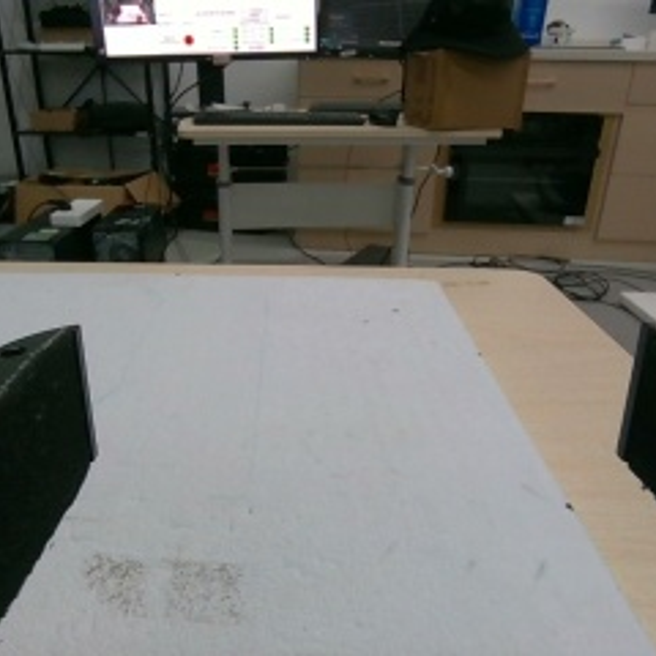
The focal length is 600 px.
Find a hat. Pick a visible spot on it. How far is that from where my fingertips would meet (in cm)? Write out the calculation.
Where the fingertips would meet: pixel (338, 373), depth ≈ 11.2 cm
Hat: pixel (468, 25), depth ≈ 138.7 cm
Forward = object depth − fingertip depth = 138.7 − 11.2 = 127.5 cm
Right of the fingertips ≈ 41.1 cm
Down from the fingertips ≈ -72.3 cm
Straight-line distance = √(forward² + right² + down²) = √(127.5² + 41.1² + (-72.3)²) = 152.2 cm
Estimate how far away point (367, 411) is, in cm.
29.1
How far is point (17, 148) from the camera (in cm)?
290.3
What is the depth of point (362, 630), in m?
0.18
